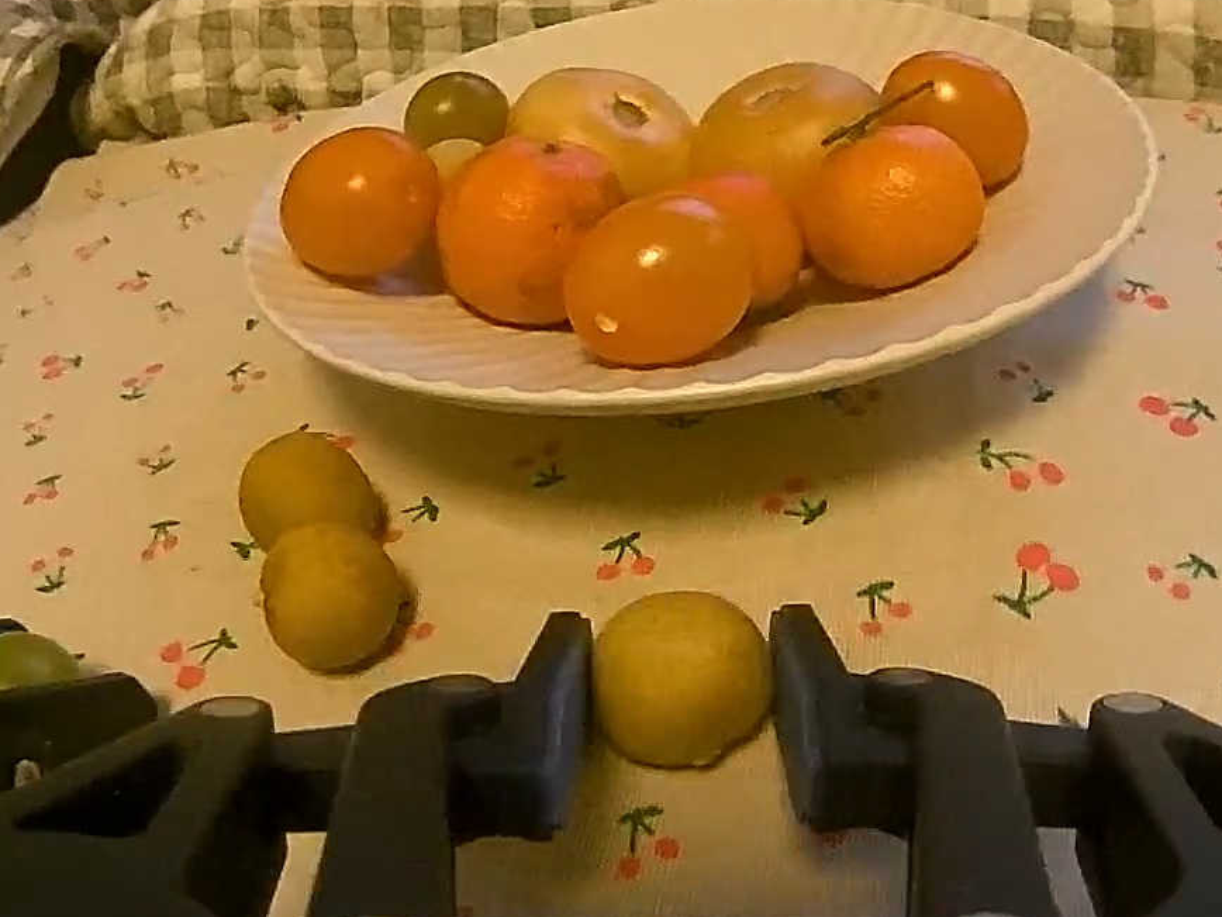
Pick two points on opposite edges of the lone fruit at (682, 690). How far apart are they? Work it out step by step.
Real size ≈ 2.7 cm
Edges: (682, 590), (682, 769)
Size in pixels = 769 - 590 = 179 px
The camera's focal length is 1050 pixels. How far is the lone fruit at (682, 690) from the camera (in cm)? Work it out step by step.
Depth = focal length × real size / size in pixels = 1050 × 2.7 / 179 = 15.8 cm
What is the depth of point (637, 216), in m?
0.185
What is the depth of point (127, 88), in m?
0.397
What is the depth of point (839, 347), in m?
0.174
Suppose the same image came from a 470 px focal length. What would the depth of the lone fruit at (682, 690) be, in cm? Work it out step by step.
Depth = focal length × real size / size in pixels = 470 × 2.7 / 179 = 7.1 cm
